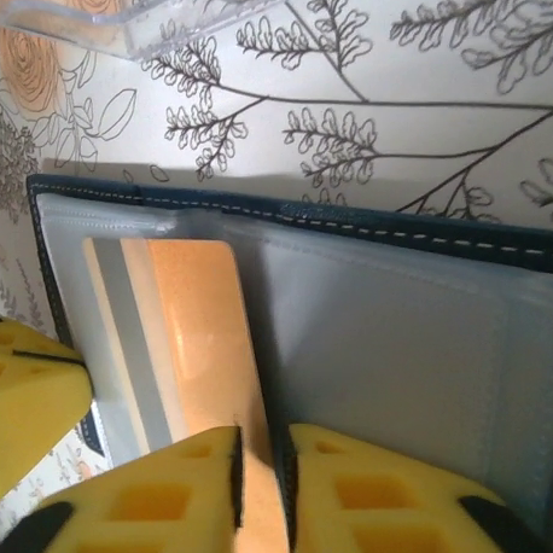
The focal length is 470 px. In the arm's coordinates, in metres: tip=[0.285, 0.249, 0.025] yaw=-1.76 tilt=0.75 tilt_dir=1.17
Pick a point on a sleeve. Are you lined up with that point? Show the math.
Sleeve: at (388, 351)
Going straight down, the gripper lands at: (269, 442)
Gap right in the picture ≈ 0.022 m
Gap up in the picture ≈ 0.027 m
Picture right, in the arm's axes = (cos(yaw), sin(yaw)) = (cos(-1.76), sin(-1.76)) = (-0.188, -0.982)
Picture up, in the arm's axes = (-sin(yaw), cos(yaw)) = (0.982, -0.188)
Move = gap right · picture right + gap up · picture up = 0.022 · (-0.188, -0.982) + 0.027 · (0.982, -0.188) = (0.022, -0.027) m
Goal = tip + move = (0.285, 0.249) + (0.022, -0.027) = (0.307, 0.222) m
Distance to move = √(0.022² + (-0.027)²) = 0.035 m
Lined up (within 0.02 m)? 0.035 ≥ 0.02, so no
